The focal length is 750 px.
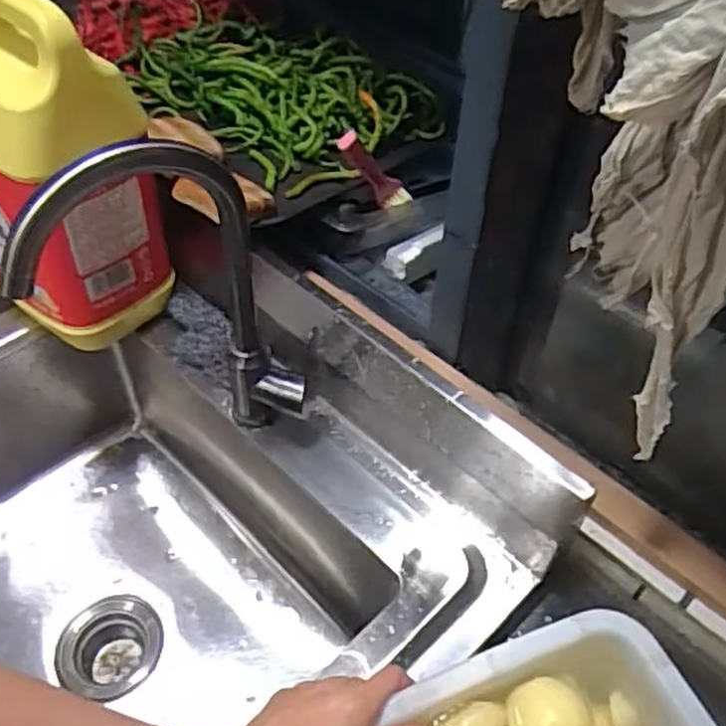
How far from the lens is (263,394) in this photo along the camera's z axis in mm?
726

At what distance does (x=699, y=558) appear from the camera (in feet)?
2.11

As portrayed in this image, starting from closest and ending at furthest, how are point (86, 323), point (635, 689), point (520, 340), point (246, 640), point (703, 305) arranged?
point (703, 305)
point (635, 689)
point (520, 340)
point (86, 323)
point (246, 640)

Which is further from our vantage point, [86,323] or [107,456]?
[107,456]

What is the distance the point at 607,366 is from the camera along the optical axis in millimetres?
860

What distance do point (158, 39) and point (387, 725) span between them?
798 mm

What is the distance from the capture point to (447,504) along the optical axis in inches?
28.07

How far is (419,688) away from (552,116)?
403 millimetres

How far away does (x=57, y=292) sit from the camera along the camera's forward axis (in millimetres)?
732

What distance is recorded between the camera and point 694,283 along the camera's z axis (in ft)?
1.53

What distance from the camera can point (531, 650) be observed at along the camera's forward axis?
0.52 meters

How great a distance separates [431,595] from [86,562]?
0.47 m

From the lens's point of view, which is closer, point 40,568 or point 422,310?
point 422,310

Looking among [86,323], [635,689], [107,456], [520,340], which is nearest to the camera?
[635,689]

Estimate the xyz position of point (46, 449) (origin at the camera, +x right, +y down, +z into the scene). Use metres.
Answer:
(-0.402, 0.109, 0.959)

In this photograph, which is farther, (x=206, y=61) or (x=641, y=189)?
(x=206, y=61)

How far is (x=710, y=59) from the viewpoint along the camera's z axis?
1.181 ft

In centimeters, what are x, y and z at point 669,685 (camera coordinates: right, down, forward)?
(20.0, 21.0, 49.2)

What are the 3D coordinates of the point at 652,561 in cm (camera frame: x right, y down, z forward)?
(24.9, 17.0, 64.7)

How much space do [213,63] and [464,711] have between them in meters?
0.73

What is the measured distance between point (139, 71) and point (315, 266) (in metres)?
0.32

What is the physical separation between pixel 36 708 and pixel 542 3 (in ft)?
1.51

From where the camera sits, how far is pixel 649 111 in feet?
1.28
